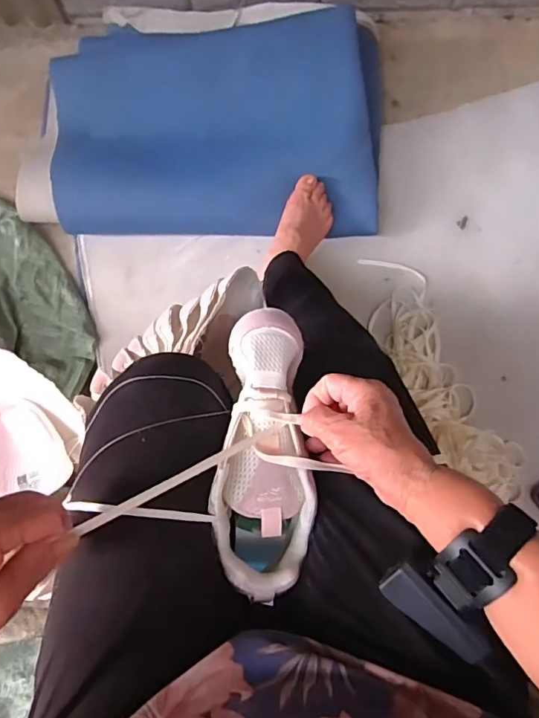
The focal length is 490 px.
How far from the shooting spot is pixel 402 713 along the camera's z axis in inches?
11.58

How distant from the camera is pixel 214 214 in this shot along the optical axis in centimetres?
83.1

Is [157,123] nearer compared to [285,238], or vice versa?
[285,238]

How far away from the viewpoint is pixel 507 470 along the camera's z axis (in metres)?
0.72

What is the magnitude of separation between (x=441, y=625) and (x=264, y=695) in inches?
4.66

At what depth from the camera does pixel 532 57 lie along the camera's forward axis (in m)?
0.92

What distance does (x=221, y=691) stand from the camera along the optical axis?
0.987ft

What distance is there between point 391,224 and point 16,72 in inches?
29.98

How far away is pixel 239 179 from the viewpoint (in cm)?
82.6

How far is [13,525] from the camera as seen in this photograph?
0.28 m

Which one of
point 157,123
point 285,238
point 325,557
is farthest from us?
point 157,123

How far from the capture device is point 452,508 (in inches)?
11.56

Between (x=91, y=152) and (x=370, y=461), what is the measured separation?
72.4cm

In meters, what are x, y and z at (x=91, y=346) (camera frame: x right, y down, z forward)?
(-0.294, -0.020, 0.796)

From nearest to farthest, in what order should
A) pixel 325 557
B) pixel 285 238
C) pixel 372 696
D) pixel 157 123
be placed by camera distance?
pixel 372 696
pixel 325 557
pixel 285 238
pixel 157 123

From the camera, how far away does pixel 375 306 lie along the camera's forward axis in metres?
0.81

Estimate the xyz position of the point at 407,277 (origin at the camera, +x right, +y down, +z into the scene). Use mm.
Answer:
(233, -137, 817)

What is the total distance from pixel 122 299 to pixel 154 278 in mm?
66

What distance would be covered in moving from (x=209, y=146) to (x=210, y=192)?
3.09 inches

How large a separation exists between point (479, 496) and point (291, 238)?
0.54 metres

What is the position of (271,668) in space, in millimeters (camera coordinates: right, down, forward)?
(1, 202, 318)

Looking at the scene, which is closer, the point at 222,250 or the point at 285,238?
the point at 285,238

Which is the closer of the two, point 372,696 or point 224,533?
point 372,696
